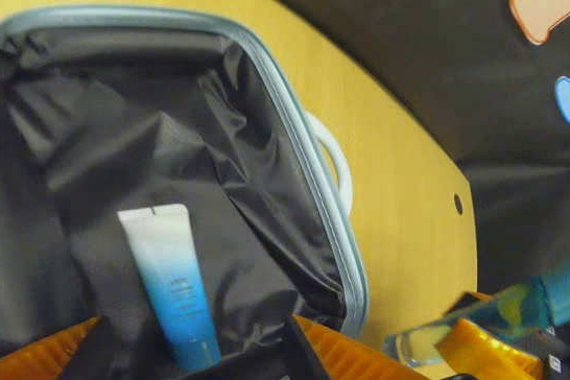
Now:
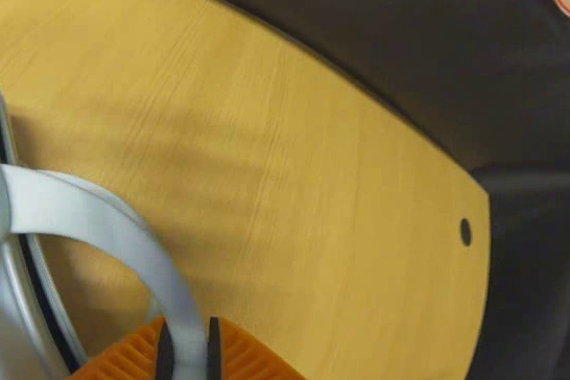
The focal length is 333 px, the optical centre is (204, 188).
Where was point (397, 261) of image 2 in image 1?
[423, 218]
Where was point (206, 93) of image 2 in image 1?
[309, 81]
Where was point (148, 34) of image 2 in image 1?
[266, 32]
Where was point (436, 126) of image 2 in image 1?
[438, 127]
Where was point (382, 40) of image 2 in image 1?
[411, 60]
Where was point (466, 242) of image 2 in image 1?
[460, 214]
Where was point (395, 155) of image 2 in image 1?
[413, 144]
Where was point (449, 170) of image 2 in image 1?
[445, 163]
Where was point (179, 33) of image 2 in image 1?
[283, 36]
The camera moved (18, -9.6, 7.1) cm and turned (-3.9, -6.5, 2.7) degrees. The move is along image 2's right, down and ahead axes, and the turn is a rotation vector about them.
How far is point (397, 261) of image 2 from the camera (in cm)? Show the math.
Same point in image 1: (423, 218)
Lens distortion: too large to triangulate
Estimated depth ≈ 36.2 cm
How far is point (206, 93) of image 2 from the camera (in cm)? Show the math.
Same point in image 1: (309, 81)
Lens distortion: too large to triangulate
Estimated depth ≈ 32.1 cm
